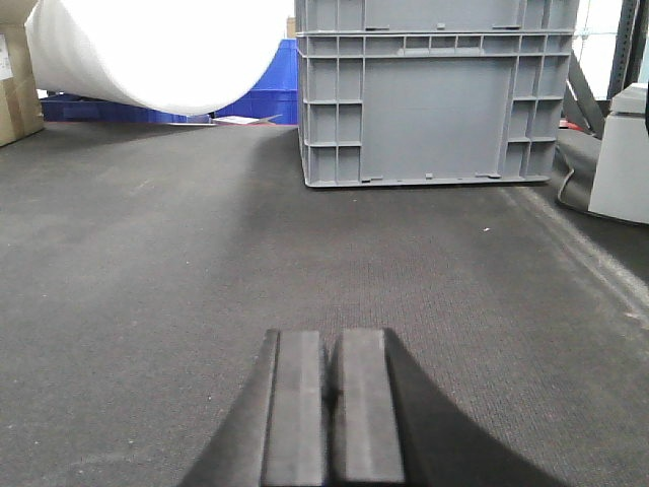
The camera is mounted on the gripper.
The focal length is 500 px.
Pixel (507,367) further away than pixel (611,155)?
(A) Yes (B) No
B
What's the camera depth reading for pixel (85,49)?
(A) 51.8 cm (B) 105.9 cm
B
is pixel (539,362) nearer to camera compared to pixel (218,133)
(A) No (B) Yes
B
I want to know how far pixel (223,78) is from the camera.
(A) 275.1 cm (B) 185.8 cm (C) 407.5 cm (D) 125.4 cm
D
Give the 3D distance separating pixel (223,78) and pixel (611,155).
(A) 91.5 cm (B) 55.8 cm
A
